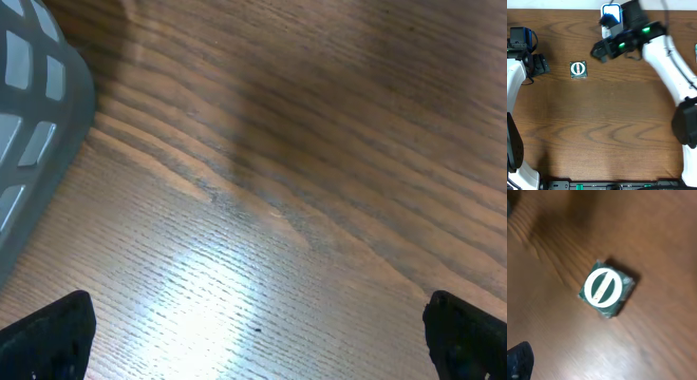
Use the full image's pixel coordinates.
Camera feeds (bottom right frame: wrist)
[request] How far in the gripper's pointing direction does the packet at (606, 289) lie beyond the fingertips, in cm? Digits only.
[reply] 15.7
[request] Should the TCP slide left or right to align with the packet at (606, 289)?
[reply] left
